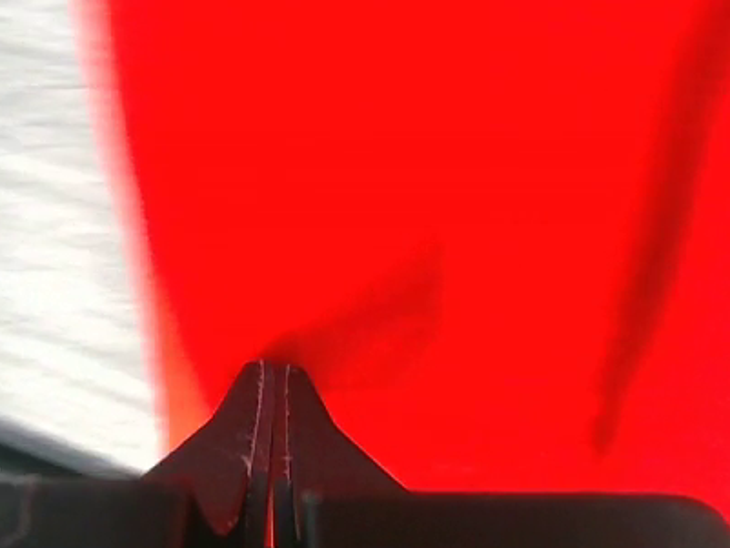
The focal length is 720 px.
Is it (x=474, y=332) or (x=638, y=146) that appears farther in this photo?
(x=474, y=332)

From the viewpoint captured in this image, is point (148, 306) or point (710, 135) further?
point (148, 306)

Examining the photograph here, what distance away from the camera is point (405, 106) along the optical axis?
12.7cm

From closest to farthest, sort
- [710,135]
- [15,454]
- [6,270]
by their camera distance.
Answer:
[710,135] < [6,270] < [15,454]

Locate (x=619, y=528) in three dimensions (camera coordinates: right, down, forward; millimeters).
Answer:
(12, 12, 35)

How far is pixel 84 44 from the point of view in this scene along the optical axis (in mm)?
135

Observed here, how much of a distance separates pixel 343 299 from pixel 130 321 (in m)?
0.054

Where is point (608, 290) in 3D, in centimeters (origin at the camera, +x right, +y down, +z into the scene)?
(4.4, 0.3, 13.5)

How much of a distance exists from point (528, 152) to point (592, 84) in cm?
1.4

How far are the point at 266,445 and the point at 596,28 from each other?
81mm

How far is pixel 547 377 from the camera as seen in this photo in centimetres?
14.6

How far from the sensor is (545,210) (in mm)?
131

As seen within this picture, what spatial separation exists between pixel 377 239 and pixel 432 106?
28mm

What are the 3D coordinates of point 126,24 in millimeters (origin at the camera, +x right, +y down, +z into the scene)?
(-45, -47, 131)

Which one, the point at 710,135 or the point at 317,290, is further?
the point at 317,290

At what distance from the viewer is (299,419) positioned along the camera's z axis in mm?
109

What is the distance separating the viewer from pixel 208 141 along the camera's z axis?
0.138 metres

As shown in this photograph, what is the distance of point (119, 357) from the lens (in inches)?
6.68

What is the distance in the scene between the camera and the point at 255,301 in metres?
0.153

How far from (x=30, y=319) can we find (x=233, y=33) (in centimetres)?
9.2

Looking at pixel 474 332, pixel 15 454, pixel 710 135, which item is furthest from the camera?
pixel 15 454

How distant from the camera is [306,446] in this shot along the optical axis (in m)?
0.097

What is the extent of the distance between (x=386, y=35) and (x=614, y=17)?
0.035 meters
